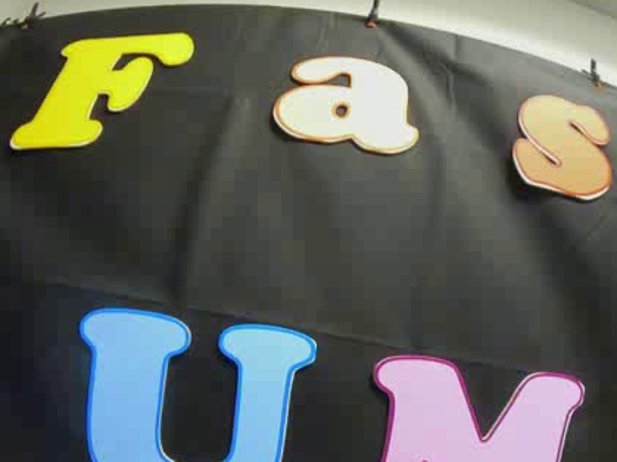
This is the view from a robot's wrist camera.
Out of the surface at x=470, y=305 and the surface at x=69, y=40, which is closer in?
Looks like the surface at x=470, y=305.
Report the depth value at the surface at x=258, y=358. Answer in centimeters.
The depth is 60.9 cm.
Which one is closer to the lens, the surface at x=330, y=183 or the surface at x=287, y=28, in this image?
The surface at x=330, y=183 is closer to the camera.
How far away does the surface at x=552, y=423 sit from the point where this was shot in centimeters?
Depth: 58.8 cm.
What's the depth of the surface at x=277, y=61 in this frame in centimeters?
Depth: 83.1 cm.
